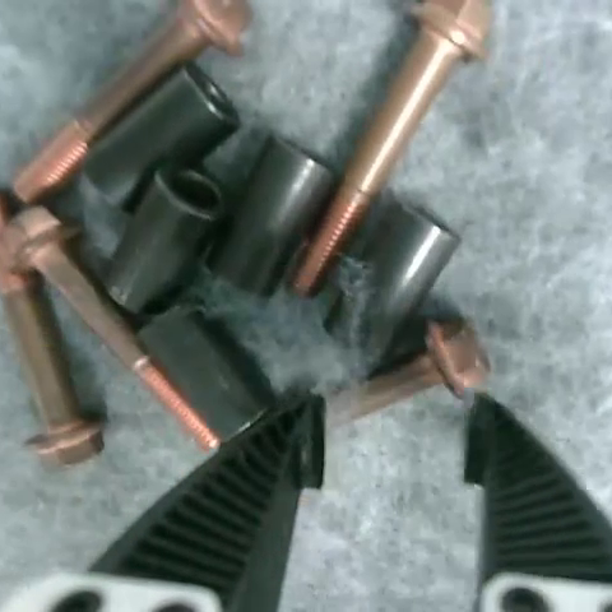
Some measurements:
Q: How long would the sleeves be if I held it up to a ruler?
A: About 1.3 inches.
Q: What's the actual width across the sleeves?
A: About 0.6 inches.
